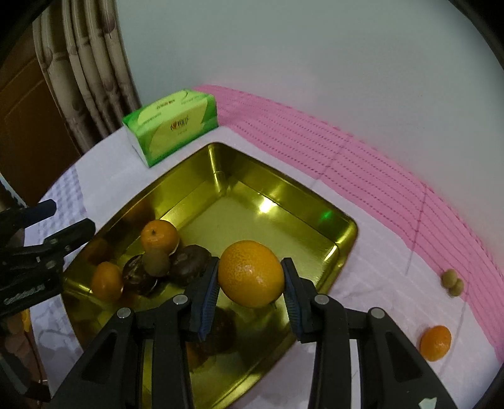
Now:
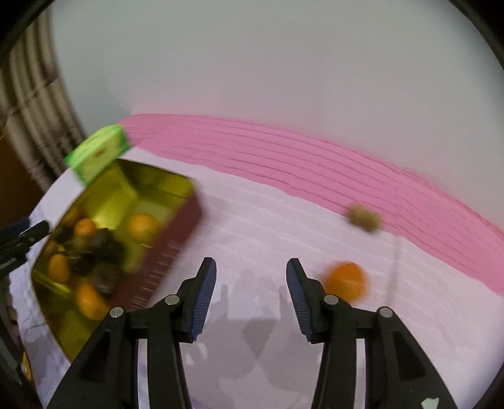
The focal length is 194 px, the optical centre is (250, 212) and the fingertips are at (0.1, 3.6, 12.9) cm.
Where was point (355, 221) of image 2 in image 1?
[446, 285]
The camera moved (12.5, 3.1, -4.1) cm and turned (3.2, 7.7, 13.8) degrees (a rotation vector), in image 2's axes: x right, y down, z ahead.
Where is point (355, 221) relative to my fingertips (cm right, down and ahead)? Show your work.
In image 1: (446, 285)
Lens distortion: too large to triangulate
Depth ≈ 20.5 cm
Right of the camera ≈ 12.4 cm
Down from the camera ≈ 1.1 cm
Offset = (right, down, depth) - fingertips = (12.4, 1.1, 20.5) - (0.1, 3.6, 12.9) = (12.3, -2.5, 7.6) cm
Between the fingers? no
